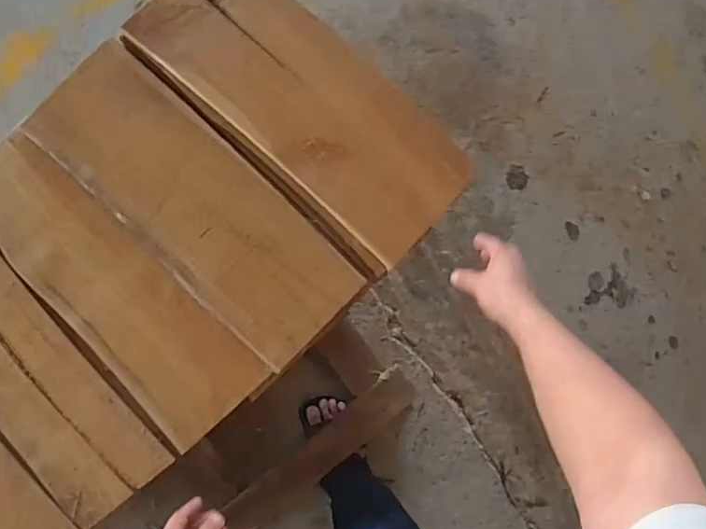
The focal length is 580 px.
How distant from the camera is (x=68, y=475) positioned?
715 mm

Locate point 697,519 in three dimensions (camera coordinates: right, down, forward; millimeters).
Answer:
(215, 143, 279)

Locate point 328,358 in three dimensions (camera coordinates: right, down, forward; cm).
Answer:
(-5.0, 19.0, 115.8)

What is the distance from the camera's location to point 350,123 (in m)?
0.774

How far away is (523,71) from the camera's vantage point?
137.0 centimetres

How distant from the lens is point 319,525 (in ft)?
3.896

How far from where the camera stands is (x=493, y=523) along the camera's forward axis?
1.333m

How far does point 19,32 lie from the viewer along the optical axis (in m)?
1.172

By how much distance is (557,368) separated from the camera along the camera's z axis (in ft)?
1.680

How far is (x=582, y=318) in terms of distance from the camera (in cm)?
135.7

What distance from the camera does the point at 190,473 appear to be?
1.174 metres

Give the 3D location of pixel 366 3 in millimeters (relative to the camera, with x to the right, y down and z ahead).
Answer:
(43, -638, 1299)
